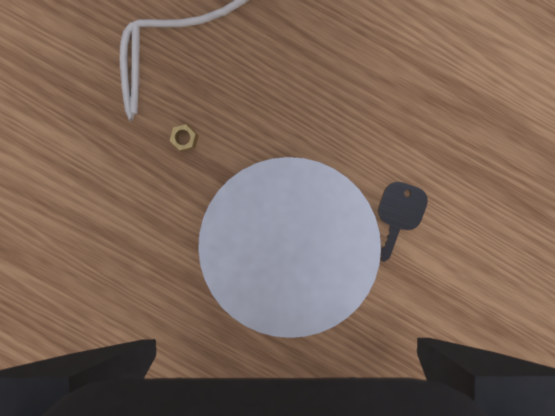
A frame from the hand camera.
Q: I want to know how far the nut at pixel <176, 136> is from the camera. Measure in millimetres.
A: about 220 millimetres
Q: Measure how far the nut at pixel <176, 136> and the point at <351, 178> are from each other. Measure in millimetres.
A: about 101 millimetres
Q: I'm wondering how far the coaster at pixel <290, 247> is from the key at pixel <400, 211>. Measure in millimetres.
A: about 65 millimetres
Q: camera to the point at <153, 192> distance pls
Measure in millimetres.
A: about 229 millimetres
